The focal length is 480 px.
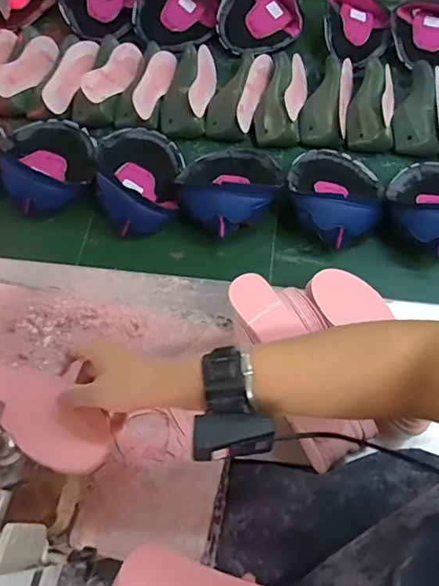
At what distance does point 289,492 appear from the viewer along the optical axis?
54.8 cm

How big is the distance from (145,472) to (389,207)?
1.643 ft

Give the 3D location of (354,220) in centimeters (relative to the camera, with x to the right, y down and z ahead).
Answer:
(20.6, -11.2, 70.8)

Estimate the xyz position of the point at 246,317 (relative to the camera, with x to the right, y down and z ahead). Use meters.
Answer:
(0.034, 0.028, 0.577)

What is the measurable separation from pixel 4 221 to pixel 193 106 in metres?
0.383

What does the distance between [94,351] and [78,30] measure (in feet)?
2.708

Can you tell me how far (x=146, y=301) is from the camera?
704 mm

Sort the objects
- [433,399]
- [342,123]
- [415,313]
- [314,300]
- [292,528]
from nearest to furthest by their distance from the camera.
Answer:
[433,399] → [292,528] → [314,300] → [415,313] → [342,123]

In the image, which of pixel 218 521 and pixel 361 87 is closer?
pixel 218 521

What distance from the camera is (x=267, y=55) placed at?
92.7 centimetres

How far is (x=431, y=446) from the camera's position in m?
0.574

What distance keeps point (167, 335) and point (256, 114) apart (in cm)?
46.6

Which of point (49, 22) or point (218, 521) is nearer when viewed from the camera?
point (218, 521)

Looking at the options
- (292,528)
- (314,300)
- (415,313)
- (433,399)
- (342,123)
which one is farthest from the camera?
(342,123)

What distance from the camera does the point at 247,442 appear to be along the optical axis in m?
0.404

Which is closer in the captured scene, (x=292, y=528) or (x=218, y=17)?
(x=292, y=528)

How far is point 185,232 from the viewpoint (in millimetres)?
782

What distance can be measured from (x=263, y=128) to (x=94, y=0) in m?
0.536

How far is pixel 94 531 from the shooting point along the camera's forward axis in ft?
1.874

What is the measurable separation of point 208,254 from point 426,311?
0.344 metres

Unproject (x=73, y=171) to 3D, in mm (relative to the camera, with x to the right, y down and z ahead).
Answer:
(-264, -223, 874)

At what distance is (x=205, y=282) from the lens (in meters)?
0.718

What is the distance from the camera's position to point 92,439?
484mm
